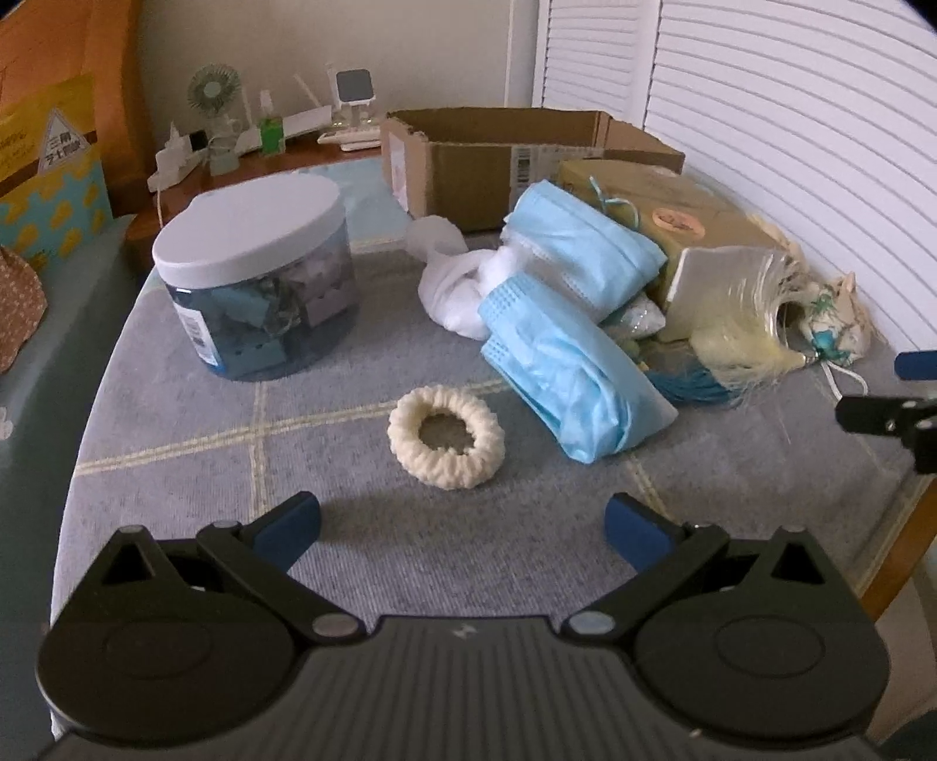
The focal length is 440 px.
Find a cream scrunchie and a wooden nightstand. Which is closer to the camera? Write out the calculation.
Cream scrunchie: pixel (444, 469), depth ≈ 15.2 cm
Wooden nightstand: pixel (304, 151), depth ≈ 66.2 cm
Compare the depths: 15.2 < 66.2
Closer: cream scrunchie
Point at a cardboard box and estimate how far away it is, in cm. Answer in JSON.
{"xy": [460, 165], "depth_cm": 25.0}
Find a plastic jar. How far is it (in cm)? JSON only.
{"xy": [255, 270], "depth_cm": 15.7}
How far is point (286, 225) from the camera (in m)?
0.163
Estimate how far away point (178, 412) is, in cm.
18.3
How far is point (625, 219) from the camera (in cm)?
21.2
